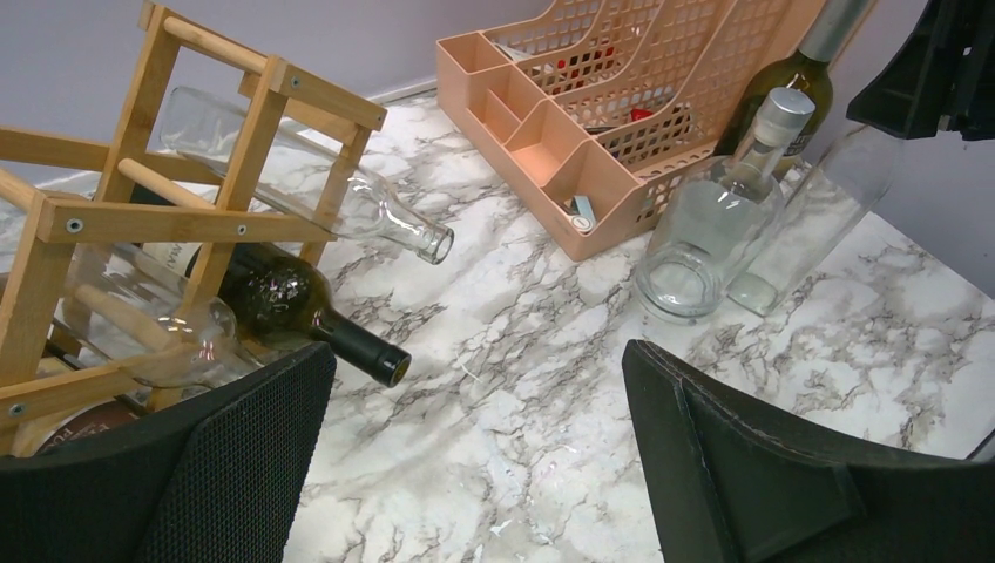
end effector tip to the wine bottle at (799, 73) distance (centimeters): 42.1
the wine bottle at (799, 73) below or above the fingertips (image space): above
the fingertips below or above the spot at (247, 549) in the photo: above
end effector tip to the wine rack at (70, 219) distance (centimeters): 22.6
